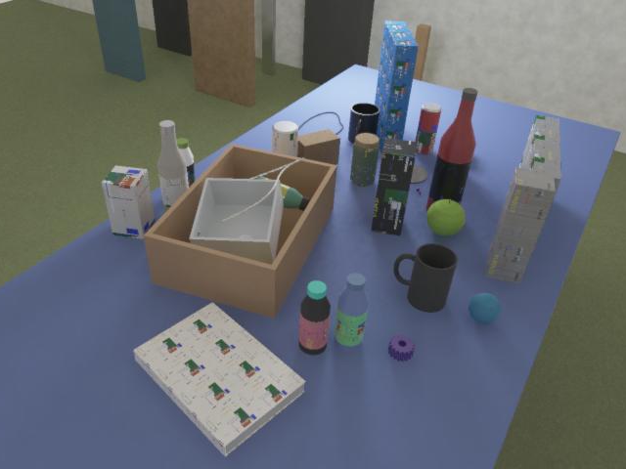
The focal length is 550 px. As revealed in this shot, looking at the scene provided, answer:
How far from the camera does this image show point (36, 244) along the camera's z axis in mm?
2215

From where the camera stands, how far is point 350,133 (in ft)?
5.112

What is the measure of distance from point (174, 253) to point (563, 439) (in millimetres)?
1315

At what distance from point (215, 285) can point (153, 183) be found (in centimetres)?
174.4

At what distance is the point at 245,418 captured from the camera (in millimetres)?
815

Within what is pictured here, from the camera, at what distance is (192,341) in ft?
3.039

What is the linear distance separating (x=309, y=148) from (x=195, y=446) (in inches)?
31.90

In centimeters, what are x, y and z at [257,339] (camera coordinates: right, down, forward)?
(-9.8, 18.7, 97.2)

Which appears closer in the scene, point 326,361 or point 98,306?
point 326,361

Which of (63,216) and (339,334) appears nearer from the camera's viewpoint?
(339,334)

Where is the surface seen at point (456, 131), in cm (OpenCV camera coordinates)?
(30.4, -21.9, 117.4)

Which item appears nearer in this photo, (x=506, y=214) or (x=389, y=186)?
(x=506, y=214)

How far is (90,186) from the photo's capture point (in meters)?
2.573

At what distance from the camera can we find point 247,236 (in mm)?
1078

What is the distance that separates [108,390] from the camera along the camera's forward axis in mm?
871

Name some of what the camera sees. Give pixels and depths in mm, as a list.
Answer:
- can (427, 128): 1479 mm
- mug (363, 120): 1511 mm
- box (128, 201): 1120 mm

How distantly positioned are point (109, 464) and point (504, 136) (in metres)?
1.370

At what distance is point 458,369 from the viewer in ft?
3.097
